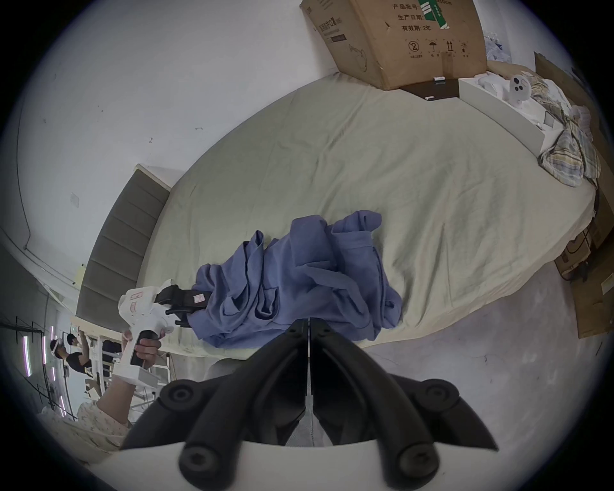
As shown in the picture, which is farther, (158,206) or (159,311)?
(158,206)

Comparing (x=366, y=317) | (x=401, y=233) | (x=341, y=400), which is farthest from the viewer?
(x=401, y=233)

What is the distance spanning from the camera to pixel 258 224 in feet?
1.175

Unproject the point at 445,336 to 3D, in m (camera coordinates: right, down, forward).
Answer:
(0.464, 0.303, 0.442)

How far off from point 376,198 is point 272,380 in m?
0.266

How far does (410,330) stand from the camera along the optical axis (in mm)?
173

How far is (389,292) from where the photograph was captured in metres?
0.181

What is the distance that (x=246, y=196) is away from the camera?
43.4cm

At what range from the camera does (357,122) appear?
1.212 ft

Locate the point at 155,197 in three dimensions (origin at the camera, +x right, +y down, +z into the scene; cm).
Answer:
(-113.8, -36.7, 102.8)

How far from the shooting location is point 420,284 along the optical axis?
0.181 metres

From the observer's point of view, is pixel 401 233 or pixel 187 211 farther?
pixel 187 211

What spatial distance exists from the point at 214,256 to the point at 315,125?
44.5 cm

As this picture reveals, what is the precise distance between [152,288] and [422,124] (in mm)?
649

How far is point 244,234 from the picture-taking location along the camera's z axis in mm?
366

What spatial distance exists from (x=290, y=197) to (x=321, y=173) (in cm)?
7.7

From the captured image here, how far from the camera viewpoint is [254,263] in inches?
9.81

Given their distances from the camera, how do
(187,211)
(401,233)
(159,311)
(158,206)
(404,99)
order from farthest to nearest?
(158,206)
(187,211)
(404,99)
(159,311)
(401,233)

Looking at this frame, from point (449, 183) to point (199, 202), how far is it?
740 mm

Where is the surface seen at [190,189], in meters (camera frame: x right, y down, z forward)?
(-0.582, -0.280, 0.762)

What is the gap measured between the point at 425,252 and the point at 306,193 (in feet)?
0.750

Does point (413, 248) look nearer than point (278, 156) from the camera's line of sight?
Yes

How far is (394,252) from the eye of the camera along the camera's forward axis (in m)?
0.212
